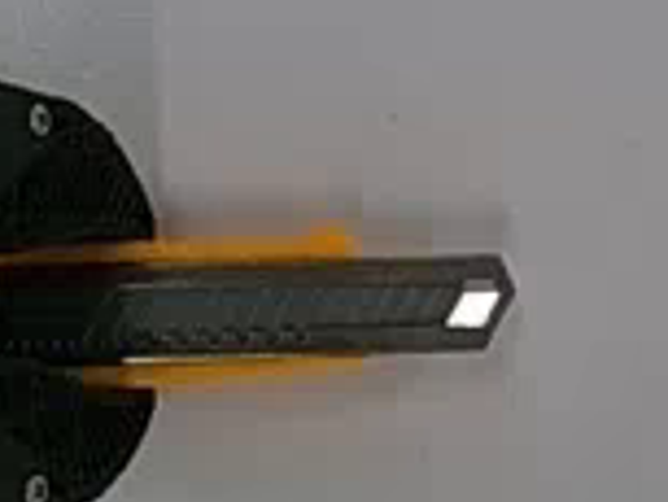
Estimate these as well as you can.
The camera's distance to the orange-edged cutter located at [246, 307] comes out to 18.1 centimeters.
In camera coordinates, point [513, 329] has a depth of 20.2 centimeters.
Relative to the camera, point [316, 364] sits at a depth of 20.0 centimeters.
The z-distance from the camera to point [290, 412] is 20.0 centimeters.
The camera sees point [443, 10] at a depth of 20.0 centimeters.
Point [403, 408] sits 20.1 centimeters from the camera.
